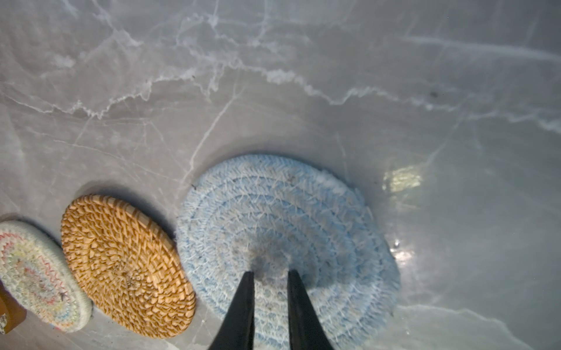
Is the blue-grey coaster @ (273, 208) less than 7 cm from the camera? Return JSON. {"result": false}
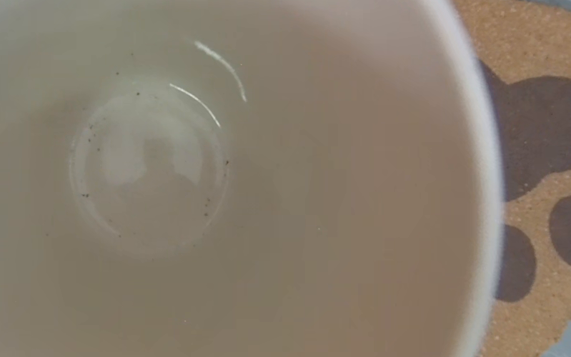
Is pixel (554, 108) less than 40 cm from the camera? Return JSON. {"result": true}
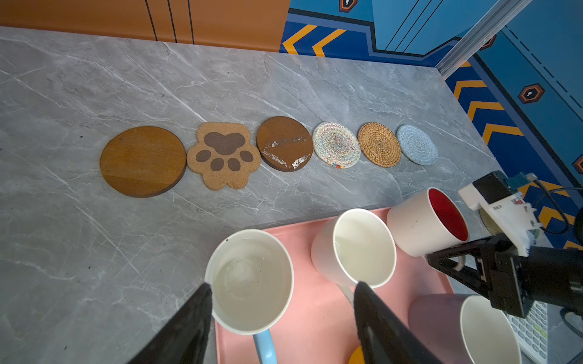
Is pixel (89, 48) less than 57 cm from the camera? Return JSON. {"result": true}
